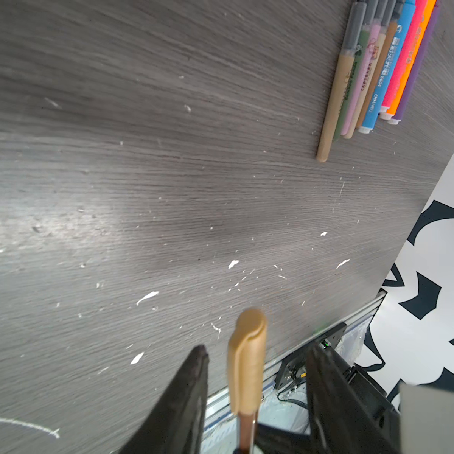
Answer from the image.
What's the minimum gripper opening that fits around the stubby tan plastic pen cap in cm?

Approx. 1.5 cm.

Could you estimate how far the stubby tan plastic pen cap is from the camera in cm?

Approx. 9.4 cm.

